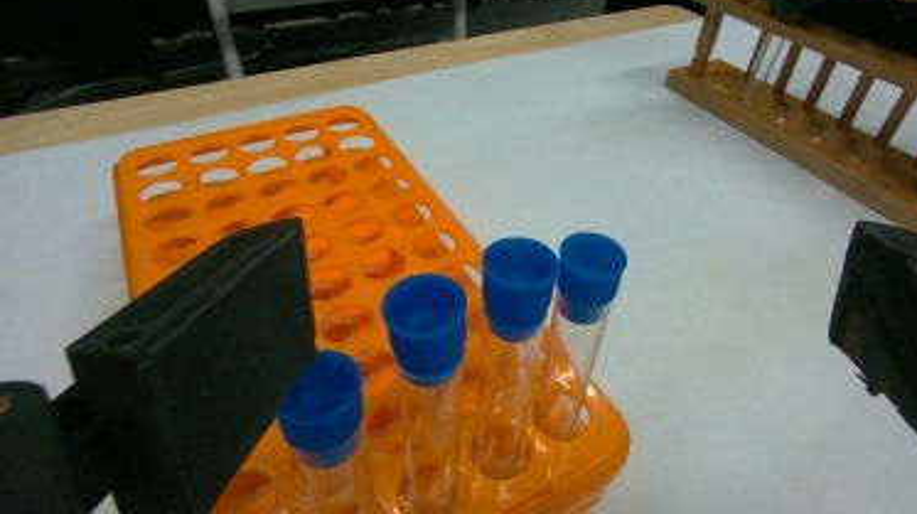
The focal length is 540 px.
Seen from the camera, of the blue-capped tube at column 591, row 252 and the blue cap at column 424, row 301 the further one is the blue-capped tube.
